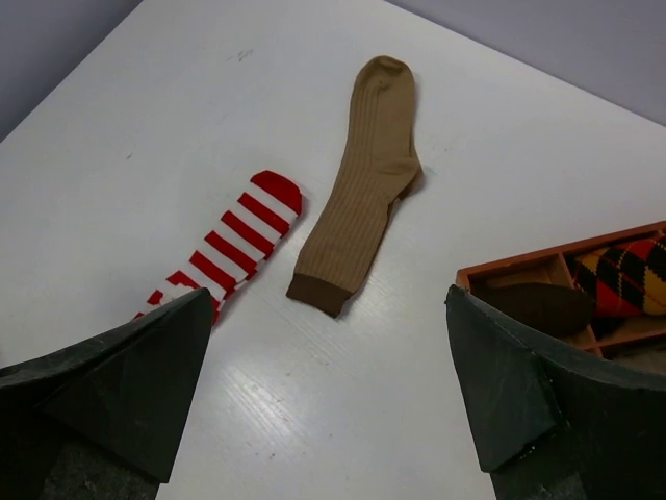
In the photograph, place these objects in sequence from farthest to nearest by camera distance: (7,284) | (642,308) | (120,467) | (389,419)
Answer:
(7,284) → (389,419) → (642,308) → (120,467)

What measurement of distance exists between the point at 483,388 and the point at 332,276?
328 millimetres

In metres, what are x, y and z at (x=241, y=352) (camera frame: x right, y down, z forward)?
(-0.108, 0.113, 0.442)

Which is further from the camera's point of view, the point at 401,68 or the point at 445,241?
the point at 401,68

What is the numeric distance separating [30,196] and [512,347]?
697mm

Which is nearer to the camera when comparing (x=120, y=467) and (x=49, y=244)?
(x=120, y=467)

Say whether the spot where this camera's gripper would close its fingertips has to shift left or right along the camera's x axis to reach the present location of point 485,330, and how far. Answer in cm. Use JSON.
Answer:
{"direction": "right", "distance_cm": 4.4}

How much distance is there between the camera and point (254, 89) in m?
0.557

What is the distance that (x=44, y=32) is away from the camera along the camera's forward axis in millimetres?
631

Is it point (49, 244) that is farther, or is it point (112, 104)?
point (112, 104)

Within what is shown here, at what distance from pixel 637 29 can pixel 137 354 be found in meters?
0.478

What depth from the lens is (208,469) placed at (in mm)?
410

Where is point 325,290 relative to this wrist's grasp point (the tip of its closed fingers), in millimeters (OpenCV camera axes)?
(-12, 26, 284)

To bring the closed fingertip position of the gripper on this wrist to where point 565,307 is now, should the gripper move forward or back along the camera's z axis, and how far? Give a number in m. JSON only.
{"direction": "forward", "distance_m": 0.187}

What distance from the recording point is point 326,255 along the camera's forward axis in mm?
445

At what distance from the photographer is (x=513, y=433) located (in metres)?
0.092

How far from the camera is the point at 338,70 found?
0.537m

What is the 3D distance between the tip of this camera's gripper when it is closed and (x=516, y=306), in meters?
0.251

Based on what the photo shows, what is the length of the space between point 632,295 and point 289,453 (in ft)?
1.105

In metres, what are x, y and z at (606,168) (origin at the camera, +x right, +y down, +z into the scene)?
(0.277, -0.083, 0.424)

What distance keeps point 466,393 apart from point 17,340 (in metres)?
0.592

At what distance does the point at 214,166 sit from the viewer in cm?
52.9

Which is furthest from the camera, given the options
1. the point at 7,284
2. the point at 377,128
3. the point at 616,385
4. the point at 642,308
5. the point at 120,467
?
the point at 7,284

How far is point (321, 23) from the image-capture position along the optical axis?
57.1 centimetres

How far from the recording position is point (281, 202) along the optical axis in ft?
1.552

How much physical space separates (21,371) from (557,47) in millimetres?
527

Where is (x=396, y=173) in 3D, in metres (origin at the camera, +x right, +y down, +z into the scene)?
(0.061, -0.082, 0.452)
